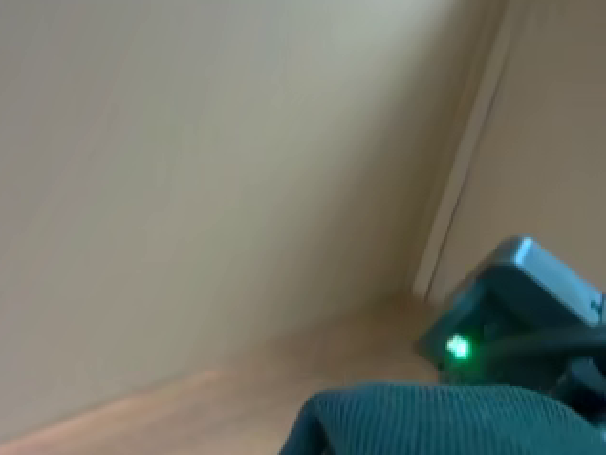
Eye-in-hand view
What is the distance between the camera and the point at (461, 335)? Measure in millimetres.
Looks like 246 millimetres.
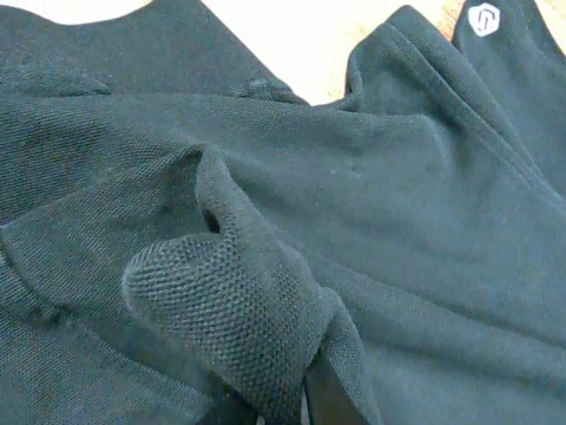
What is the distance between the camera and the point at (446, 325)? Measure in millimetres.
Looks like 181 millimetres.
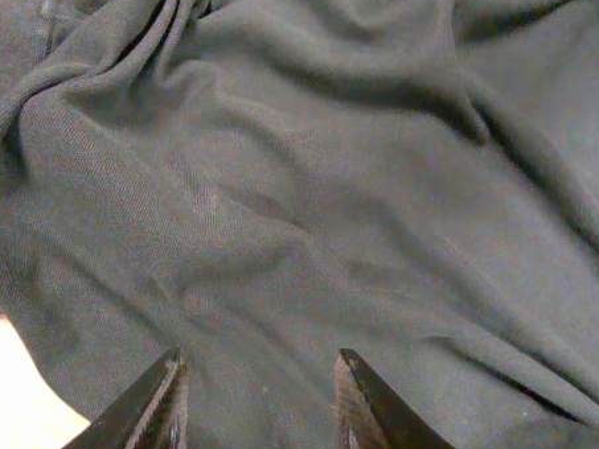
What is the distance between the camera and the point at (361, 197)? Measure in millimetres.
Looks like 222 millimetres.
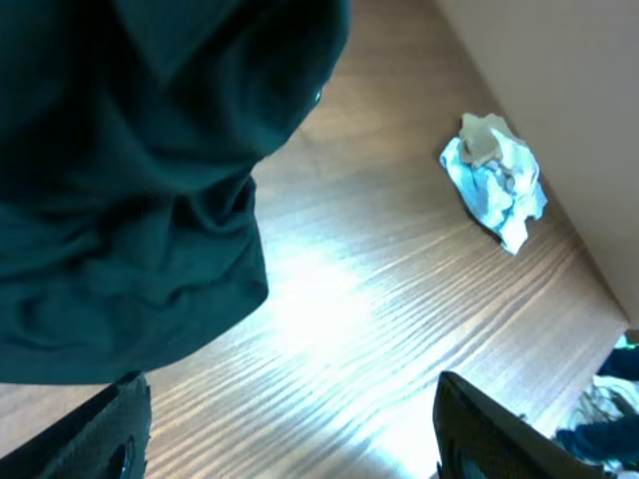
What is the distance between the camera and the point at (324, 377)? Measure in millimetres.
Looks like 415 millimetres.
